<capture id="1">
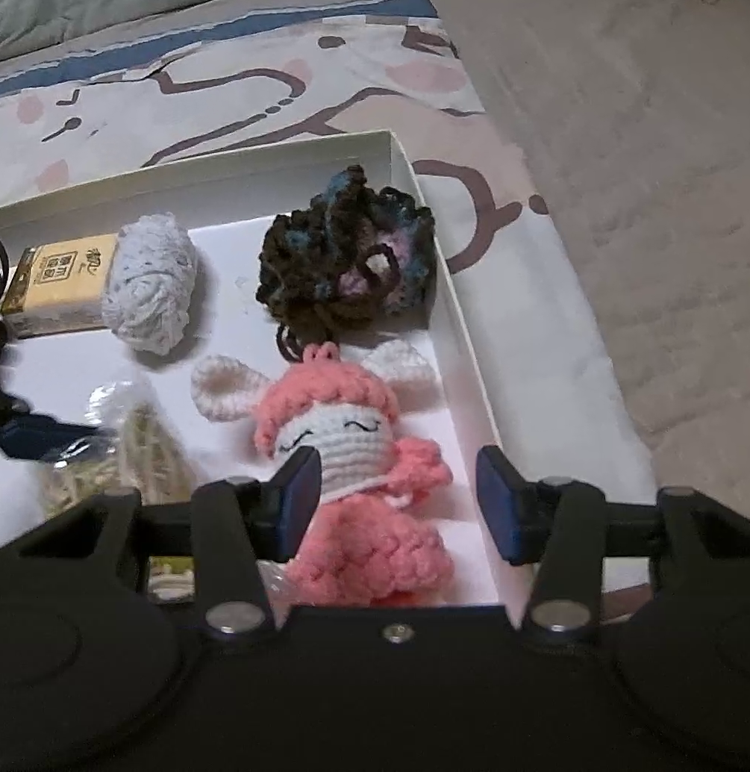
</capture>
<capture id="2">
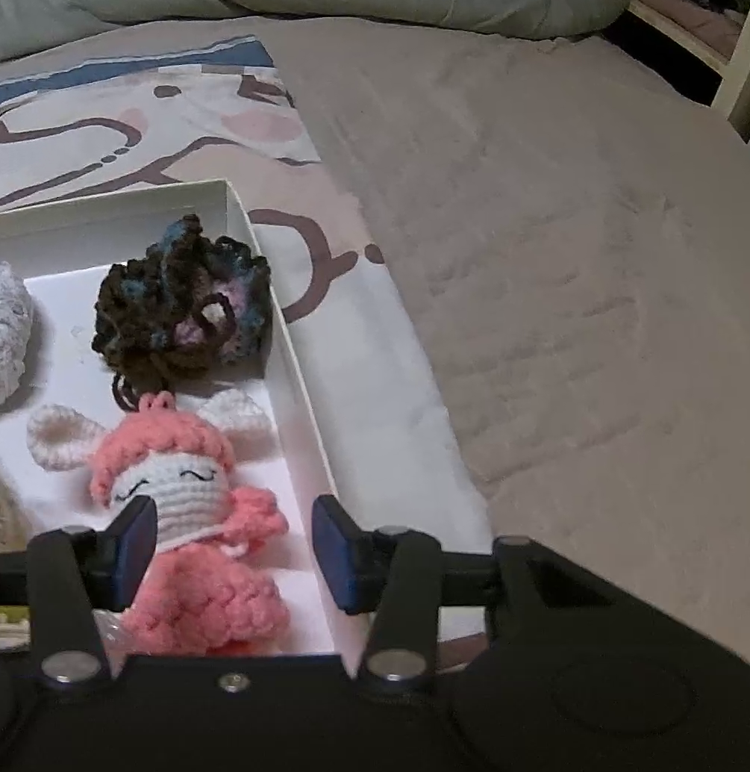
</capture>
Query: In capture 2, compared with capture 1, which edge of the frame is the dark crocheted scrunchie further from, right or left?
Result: right
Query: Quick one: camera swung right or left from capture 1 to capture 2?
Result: right
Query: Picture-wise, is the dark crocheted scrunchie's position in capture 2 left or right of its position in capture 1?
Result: left
